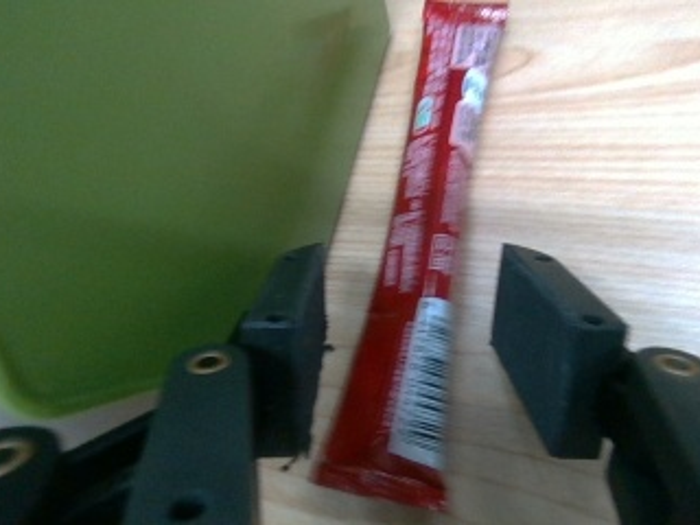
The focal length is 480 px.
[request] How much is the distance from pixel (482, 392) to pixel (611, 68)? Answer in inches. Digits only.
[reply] 4.1
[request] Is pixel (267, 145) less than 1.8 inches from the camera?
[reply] No
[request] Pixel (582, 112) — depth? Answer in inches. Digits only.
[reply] 5.3
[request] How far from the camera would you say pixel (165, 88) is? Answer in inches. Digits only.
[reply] 2.8
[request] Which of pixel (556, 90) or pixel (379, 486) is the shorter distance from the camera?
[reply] pixel (379, 486)
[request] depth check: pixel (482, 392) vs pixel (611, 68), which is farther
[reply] pixel (611, 68)
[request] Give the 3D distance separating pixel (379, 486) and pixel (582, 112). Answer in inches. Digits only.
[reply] 4.5
